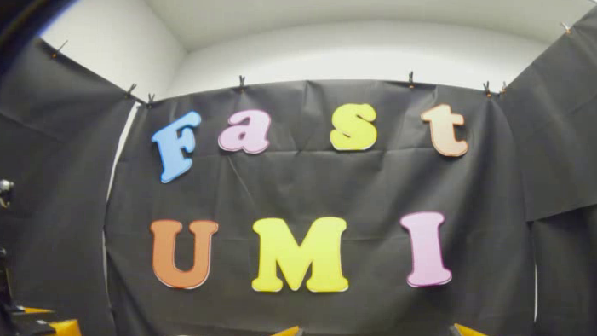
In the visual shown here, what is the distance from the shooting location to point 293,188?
3.690 ft

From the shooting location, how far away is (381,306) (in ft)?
2.660

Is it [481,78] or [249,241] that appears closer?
[249,241]

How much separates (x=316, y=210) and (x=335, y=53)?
120.4cm

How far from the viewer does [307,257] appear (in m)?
0.975

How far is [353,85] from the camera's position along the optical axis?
1.358 m

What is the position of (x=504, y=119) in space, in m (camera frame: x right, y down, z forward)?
(0.960, -0.332, 1.046)

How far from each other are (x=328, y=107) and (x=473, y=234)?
0.925 metres

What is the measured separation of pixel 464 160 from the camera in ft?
3.318

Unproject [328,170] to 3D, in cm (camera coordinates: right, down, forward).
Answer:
(12.4, 1.4, 114.1)

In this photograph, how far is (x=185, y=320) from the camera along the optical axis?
89.7 centimetres

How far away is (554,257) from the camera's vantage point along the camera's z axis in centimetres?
58.7

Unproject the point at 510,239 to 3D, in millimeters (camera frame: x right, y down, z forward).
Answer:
(803, 278, 780)

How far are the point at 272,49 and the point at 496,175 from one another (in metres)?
1.635

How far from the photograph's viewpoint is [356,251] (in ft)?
3.110

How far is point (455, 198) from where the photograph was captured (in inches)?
36.62

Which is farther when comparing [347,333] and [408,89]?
[408,89]

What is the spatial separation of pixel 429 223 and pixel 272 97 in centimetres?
98.5

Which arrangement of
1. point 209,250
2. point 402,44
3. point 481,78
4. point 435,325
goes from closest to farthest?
1. point 435,325
2. point 209,250
3. point 481,78
4. point 402,44

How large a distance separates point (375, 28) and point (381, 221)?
163.2cm

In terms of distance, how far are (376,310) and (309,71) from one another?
4.712ft

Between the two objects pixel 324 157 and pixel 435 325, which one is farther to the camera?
pixel 324 157

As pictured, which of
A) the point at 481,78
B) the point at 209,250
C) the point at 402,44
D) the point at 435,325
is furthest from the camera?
the point at 402,44
